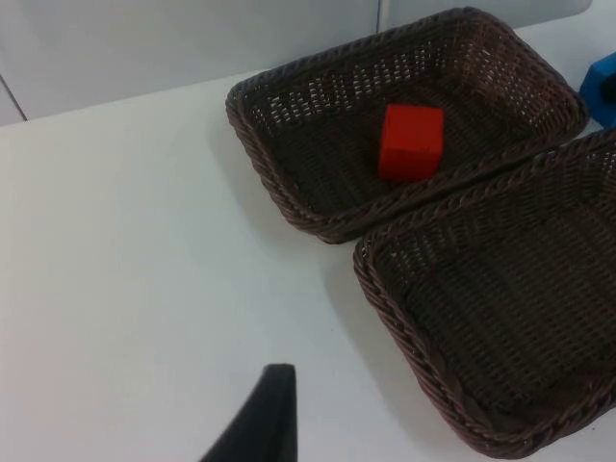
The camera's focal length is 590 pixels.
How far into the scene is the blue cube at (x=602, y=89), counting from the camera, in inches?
Close to 22.8 in.
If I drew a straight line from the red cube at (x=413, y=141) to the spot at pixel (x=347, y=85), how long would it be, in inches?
Looks like 4.7 in.
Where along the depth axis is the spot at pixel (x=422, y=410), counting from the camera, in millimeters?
Approximately 448 mm.
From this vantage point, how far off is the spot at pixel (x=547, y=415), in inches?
The camera is 15.4 in from the spot at pixel (x=547, y=415).
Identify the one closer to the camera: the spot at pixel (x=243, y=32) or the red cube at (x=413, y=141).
Looks like the red cube at (x=413, y=141).
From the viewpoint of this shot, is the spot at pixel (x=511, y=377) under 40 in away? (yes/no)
Yes.
